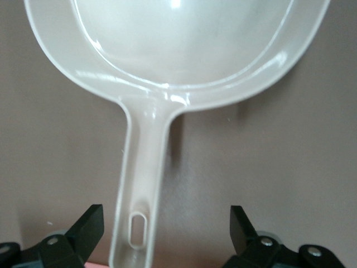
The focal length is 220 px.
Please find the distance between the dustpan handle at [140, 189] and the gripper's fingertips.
The dustpan handle at [140, 189] is 3.0 cm away.
